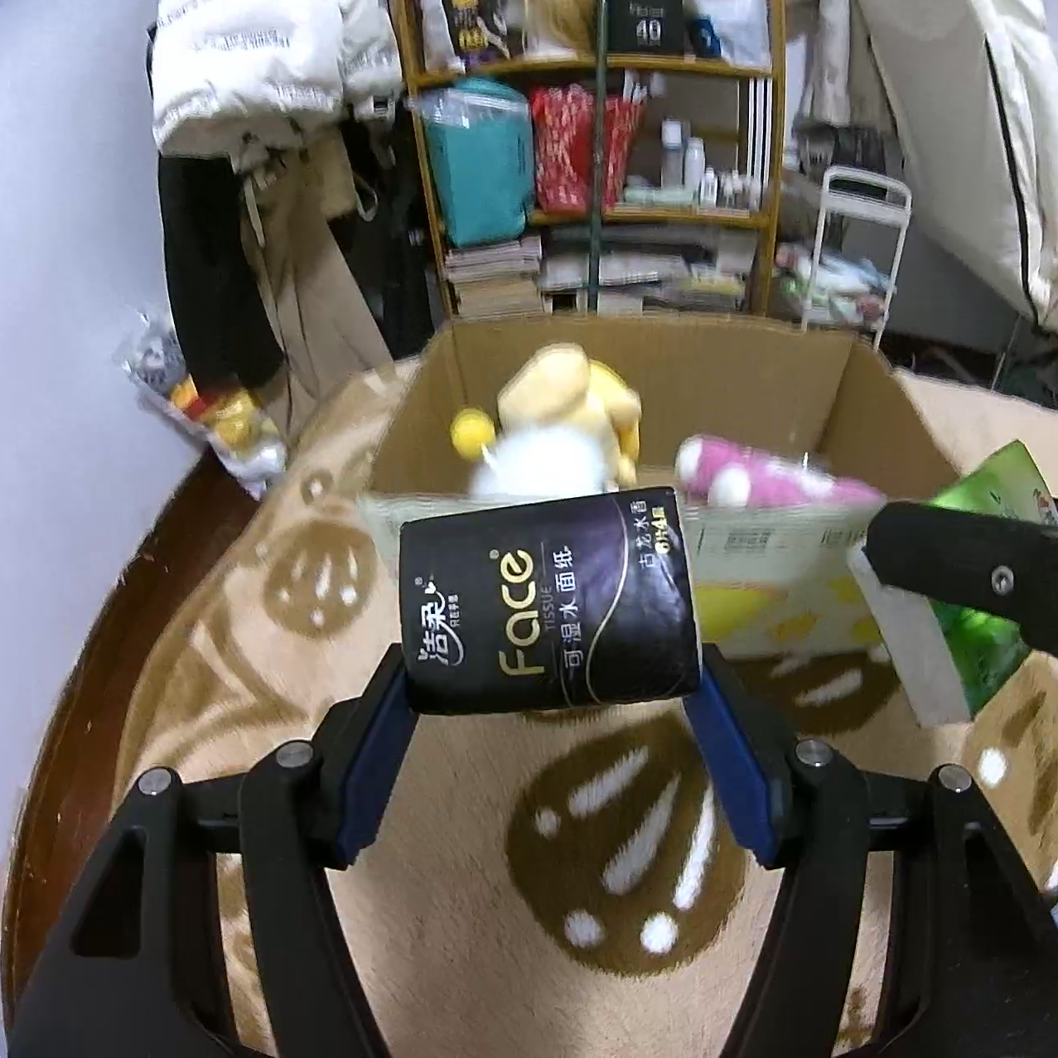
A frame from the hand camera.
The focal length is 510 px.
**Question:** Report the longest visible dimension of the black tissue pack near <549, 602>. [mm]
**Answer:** ~62mm

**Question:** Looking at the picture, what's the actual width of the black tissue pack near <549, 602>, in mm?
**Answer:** ~44mm

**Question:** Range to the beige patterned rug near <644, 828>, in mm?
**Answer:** ~189mm

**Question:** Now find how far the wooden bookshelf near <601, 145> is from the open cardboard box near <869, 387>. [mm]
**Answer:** ~743mm

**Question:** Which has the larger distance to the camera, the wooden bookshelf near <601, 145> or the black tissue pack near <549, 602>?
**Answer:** the wooden bookshelf

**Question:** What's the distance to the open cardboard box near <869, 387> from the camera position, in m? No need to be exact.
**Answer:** ~0.24m

